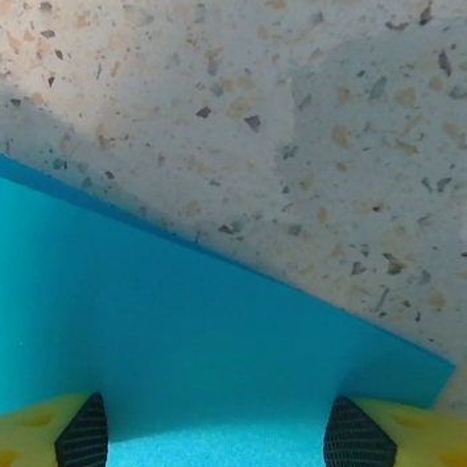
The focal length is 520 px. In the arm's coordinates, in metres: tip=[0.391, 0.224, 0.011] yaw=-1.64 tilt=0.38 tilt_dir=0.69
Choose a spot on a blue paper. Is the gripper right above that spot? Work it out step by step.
Blue paper: pixel (24, 297)
Spot straight below the gripper: (226, 412)
Error right in the picture ≈ -0.039 m
Error up in the picture ≈ 0.020 m
Picture right, in the arm's axes = (cos(yaw), sin(yaw)) = (cos(-1.64), sin(-1.64)) = (-0.069, -0.998)
Picture up, in the arm's axes = (-sin(yaw), cos(yaw)) = (0.998, -0.069)
Move = error right · picture right + error up · picture up = -0.039 · (-0.069, -0.998) + 0.020 · (0.998, -0.069) = (0.023, 0.038) m
Target = tip + move = (0.391, 0.224) + (0.023, 0.038) = (0.414, 0.262) m
Distance to move = √(0.023² + 0.038²) = 0.044 m
Lined up (within 0.02 m)? 0.044 ≥ 0.02, so no
